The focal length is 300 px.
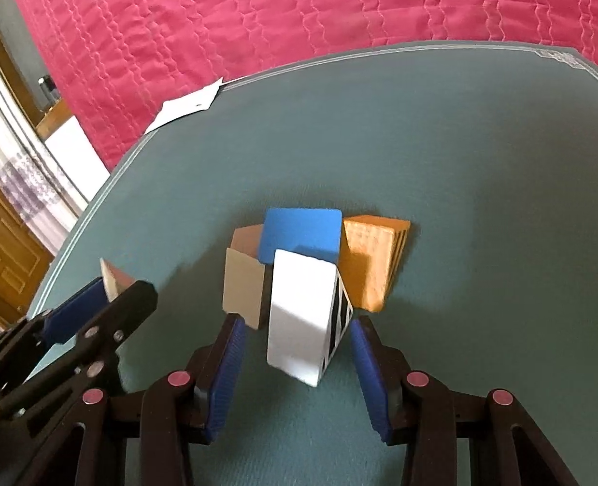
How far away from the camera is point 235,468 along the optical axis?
0.108 meters

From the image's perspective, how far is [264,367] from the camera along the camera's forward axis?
13.8cm

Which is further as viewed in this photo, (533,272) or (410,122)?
(410,122)

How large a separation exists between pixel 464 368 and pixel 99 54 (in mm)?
823

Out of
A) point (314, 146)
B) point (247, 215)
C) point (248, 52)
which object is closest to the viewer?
point (247, 215)

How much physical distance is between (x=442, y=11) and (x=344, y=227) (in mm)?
435

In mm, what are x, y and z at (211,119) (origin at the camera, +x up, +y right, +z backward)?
(171, -120, -374)

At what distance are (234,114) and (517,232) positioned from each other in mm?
344

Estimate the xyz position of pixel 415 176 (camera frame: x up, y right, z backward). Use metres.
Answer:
(0.045, 0.078, -0.186)

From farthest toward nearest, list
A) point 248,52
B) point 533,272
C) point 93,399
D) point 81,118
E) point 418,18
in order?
point 81,118
point 248,52
point 418,18
point 533,272
point 93,399

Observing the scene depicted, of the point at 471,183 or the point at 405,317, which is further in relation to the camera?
the point at 471,183

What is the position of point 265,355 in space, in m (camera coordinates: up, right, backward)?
(-0.057, -0.017, -0.143)

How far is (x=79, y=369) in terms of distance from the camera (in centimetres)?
8.3

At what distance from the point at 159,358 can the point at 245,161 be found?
186 mm

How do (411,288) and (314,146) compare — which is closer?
(411,288)

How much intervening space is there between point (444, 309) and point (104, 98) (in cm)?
82.3

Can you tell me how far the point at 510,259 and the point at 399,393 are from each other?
0.107 metres

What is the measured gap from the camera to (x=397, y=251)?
0.140 metres

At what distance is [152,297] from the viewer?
0.454 ft

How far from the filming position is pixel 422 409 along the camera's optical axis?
0.062 m

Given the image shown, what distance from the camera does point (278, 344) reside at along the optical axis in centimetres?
13.2

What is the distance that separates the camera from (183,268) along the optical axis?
203mm

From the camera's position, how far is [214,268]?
19.2 cm
